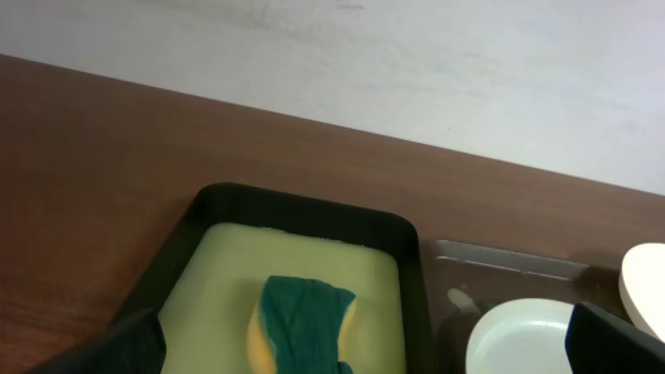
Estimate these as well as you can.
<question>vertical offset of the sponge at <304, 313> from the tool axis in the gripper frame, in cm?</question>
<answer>Down: 12.3 centimeters</answer>
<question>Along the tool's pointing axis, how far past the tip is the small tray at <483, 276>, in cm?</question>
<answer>24.3 centimeters</answer>
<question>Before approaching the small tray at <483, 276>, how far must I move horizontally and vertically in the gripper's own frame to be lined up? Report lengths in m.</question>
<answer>Right: 0.111 meters, down: 0.181 meters</answer>
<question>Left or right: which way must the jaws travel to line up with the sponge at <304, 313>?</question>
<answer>Left</answer>
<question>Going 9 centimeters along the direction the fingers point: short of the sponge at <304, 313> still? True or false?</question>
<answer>True</answer>
